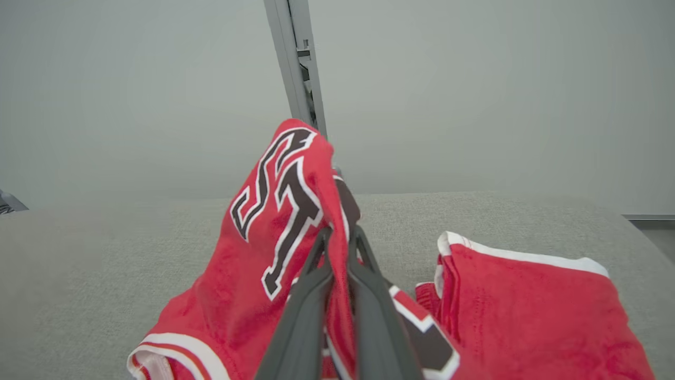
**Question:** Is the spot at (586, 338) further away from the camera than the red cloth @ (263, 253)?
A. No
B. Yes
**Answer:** B

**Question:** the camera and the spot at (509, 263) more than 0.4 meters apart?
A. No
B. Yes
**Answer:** A

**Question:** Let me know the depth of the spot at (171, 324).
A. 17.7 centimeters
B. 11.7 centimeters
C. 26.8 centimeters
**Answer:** A

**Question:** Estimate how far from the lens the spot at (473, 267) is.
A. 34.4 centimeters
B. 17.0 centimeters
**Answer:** B

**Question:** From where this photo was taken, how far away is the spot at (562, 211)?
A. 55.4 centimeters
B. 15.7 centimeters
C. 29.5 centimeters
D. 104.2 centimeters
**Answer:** C

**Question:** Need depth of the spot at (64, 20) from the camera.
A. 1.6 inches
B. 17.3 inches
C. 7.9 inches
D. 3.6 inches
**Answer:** B

